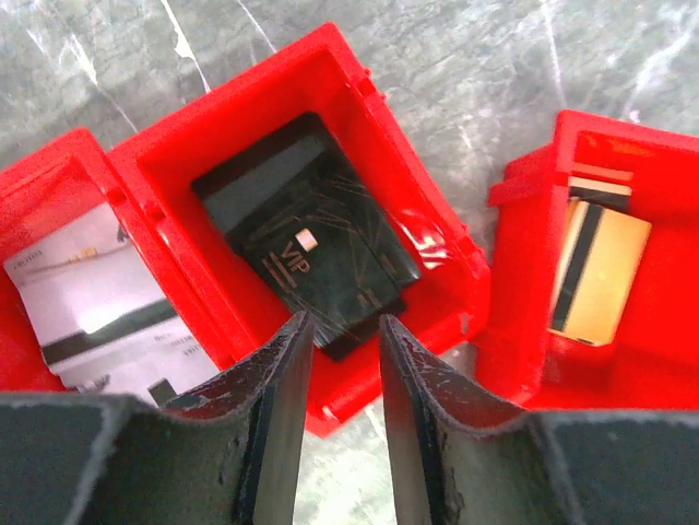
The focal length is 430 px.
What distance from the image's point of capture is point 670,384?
255 millimetres

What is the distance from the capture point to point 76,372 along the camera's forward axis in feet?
0.820

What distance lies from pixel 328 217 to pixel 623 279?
7.95 inches

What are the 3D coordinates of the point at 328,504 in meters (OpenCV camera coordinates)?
(-0.013, 0.158, 0.280)

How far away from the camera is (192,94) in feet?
0.867

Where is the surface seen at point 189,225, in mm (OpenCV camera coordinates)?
(-80, -20, 215)

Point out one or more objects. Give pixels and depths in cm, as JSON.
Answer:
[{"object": "white card", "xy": [99, 295], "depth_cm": 25.1}, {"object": "gold card", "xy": [599, 268], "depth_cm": 28.2}, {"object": "black VIP card", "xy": [307, 246], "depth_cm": 26.1}]

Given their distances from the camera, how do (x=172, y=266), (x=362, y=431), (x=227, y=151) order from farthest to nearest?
(x=362, y=431)
(x=227, y=151)
(x=172, y=266)

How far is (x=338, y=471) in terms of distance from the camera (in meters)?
0.280

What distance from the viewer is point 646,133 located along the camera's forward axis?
0.214 metres

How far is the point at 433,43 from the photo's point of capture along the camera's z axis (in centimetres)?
28.0

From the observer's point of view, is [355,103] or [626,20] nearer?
[355,103]

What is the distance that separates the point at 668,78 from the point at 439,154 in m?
0.178

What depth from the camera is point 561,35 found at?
0.290 m

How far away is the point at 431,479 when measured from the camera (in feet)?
0.223

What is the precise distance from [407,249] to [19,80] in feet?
0.838

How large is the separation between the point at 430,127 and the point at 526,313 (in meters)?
0.137
